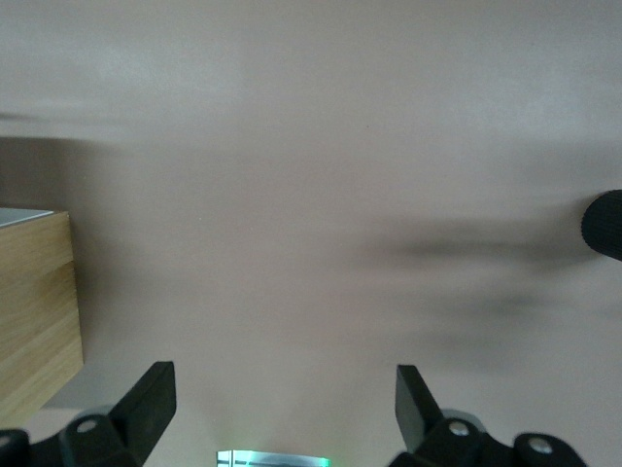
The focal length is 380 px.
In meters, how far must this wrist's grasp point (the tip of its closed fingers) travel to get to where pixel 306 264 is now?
0.382

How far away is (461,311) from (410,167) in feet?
0.749

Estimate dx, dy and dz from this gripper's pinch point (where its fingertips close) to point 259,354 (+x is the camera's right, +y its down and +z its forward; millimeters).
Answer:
(-74, 125, 418)

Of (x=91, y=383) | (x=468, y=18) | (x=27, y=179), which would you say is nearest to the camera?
(x=468, y=18)

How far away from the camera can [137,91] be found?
1.618ft

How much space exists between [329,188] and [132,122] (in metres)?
0.280

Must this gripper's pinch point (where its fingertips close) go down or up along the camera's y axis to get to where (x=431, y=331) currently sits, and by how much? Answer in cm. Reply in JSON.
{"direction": "down", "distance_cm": 8.5}

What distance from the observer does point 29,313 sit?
18.51 inches

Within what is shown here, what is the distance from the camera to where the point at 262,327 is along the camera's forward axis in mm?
570

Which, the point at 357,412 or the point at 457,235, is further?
the point at 357,412

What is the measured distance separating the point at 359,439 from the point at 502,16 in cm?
64.4

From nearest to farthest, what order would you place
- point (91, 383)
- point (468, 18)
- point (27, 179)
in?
point (468, 18), point (27, 179), point (91, 383)

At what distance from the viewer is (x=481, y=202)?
517 mm

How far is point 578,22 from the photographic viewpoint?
1.510 ft

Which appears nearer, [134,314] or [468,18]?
[468,18]

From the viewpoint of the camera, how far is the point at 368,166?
508mm

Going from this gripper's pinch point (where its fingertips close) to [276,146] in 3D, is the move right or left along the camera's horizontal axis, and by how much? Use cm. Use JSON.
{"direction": "left", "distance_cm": 3.9}

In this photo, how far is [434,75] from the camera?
47.7 centimetres

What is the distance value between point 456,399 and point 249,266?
38.7 centimetres

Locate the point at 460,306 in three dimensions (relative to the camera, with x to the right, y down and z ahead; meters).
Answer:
(0.217, 0.106, 0.555)

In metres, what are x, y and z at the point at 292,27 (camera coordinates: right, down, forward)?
(-0.027, -0.259, 0.467)

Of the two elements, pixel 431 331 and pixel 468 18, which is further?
pixel 431 331

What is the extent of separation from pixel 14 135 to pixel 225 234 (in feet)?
1.043

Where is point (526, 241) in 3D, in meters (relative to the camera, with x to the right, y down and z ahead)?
(0.301, 0.009, 0.529)

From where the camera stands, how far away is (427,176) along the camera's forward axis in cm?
51.0

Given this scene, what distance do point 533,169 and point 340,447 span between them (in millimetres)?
519

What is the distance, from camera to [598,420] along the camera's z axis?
1.952 ft
